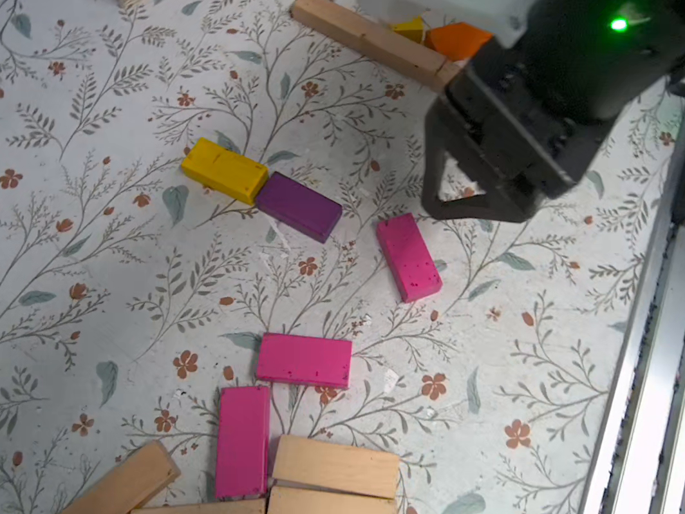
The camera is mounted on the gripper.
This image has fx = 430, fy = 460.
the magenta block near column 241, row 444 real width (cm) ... 3.1
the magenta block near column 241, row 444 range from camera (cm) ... 26.0
